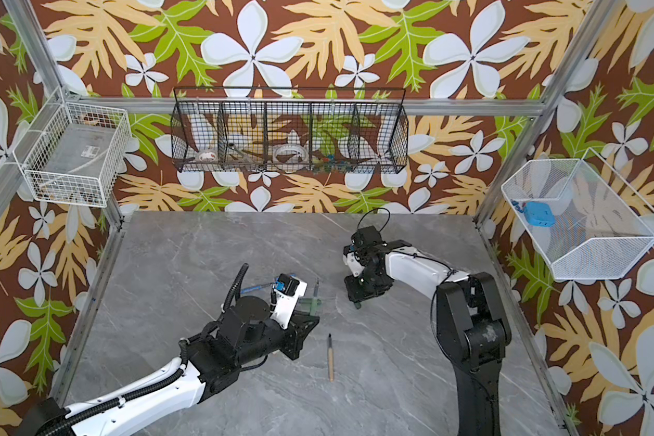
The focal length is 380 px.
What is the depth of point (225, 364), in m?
0.594
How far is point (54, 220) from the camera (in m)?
0.942
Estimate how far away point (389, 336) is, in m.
0.972
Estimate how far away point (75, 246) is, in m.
1.036
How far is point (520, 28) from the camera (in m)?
0.829
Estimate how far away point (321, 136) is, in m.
0.998
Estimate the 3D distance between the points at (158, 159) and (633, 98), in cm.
108.7
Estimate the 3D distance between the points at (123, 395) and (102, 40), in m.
0.778
